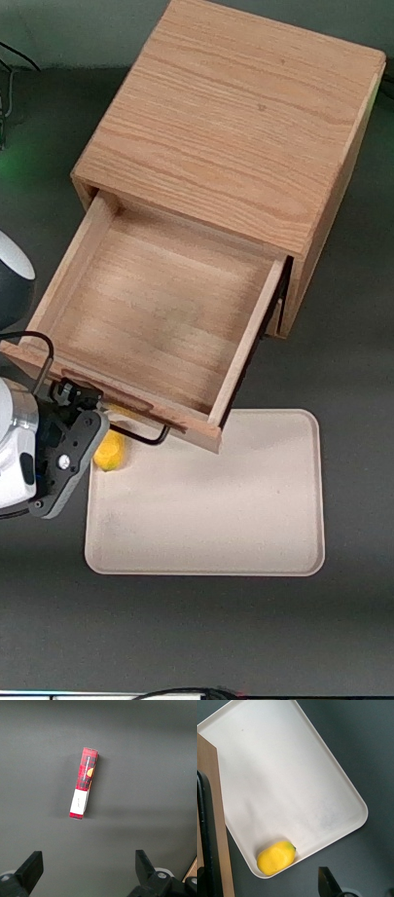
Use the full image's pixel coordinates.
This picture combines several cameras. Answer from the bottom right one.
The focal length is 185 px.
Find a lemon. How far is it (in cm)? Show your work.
Position in the image: (275, 858)
Endpoints: (259, 868), (294, 847)
Span in pixels = √((294 − 259)² + (868 − 847)²) = 41 px
True span ≈ 8.1 cm
Depth = focal length × true span / span in pixels = 185 × 8.1 / 41 = 36.5 cm
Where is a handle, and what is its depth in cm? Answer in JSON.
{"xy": [207, 830], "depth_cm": 13.6}
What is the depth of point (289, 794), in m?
0.391
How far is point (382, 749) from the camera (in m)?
0.360
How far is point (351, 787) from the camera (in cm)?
36.4
